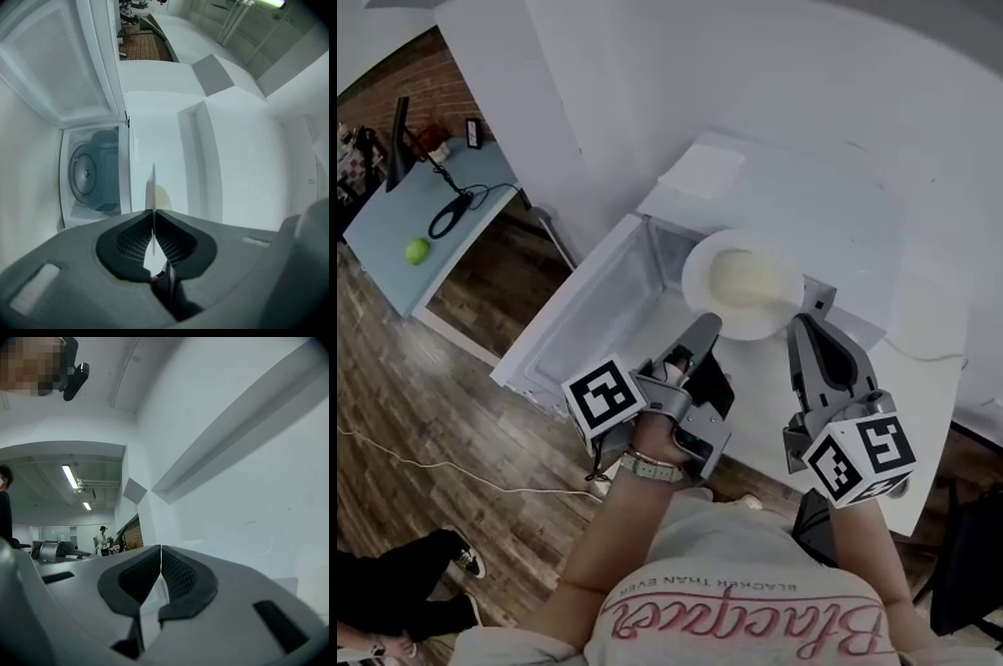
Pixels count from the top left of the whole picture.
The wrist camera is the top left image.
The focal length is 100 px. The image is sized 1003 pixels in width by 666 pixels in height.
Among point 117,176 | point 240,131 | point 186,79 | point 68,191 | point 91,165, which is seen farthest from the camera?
point 240,131

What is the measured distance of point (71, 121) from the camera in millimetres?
196

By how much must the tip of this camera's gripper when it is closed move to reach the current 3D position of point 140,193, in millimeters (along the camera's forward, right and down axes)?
(467, -146, 132)

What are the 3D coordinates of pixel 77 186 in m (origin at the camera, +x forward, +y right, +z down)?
(0.264, -0.307, 0.079)

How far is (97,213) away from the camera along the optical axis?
0.886ft

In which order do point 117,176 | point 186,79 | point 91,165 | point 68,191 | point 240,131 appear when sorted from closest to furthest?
point 68,191
point 91,165
point 117,176
point 186,79
point 240,131

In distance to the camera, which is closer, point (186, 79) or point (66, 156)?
point (66, 156)

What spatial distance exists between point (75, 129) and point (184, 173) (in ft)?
2.055

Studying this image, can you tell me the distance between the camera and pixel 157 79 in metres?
0.504

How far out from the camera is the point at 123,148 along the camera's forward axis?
259 millimetres

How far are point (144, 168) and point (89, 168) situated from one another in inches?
12.62

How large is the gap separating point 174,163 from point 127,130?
1.420 ft

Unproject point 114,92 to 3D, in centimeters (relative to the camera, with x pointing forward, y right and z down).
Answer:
(16.0, -10.4, -15.2)

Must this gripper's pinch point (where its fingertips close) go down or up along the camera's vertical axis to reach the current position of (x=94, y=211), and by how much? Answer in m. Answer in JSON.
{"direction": "down", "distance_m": 0.122}

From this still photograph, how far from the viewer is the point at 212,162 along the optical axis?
1.975 ft

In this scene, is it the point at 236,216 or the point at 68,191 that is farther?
the point at 236,216

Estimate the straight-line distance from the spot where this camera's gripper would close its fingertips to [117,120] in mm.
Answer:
265

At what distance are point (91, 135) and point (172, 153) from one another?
48.5 centimetres

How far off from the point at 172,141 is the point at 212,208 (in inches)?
21.49

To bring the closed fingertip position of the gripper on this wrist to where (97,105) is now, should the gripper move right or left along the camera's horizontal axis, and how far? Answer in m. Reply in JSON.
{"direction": "left", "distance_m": 0.162}

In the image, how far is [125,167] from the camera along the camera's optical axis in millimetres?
255

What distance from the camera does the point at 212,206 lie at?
601 mm

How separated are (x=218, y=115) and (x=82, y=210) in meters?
0.903

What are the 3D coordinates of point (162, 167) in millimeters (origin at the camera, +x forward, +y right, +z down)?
(629, -14, 19)

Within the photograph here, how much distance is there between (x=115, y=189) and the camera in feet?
1.578

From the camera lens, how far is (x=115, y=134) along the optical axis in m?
0.351

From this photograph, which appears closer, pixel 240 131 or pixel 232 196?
pixel 232 196
